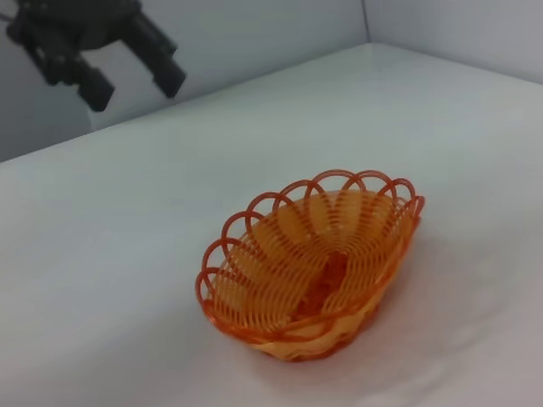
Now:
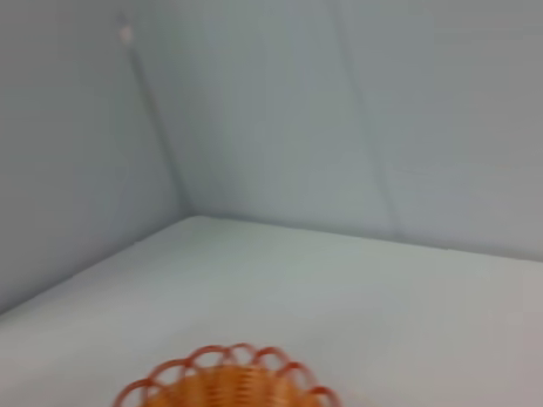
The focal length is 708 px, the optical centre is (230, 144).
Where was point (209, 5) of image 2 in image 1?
out of view
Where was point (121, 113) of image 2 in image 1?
out of view
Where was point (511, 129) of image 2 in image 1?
out of view
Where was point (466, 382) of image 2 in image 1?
out of view
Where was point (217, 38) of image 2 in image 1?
out of view
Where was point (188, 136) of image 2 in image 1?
out of view
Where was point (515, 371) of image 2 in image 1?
out of view
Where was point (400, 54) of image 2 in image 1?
out of view
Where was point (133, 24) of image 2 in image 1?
out of view
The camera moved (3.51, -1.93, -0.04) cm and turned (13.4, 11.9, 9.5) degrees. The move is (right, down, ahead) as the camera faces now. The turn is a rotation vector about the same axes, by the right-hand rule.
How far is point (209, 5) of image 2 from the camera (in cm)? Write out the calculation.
In image 1: out of view, so can't triangulate
Estimated depth ≈ 81.2 cm
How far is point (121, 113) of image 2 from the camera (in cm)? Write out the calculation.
In image 1: out of view, so can't triangulate
Estimated depth ≈ 97.4 cm
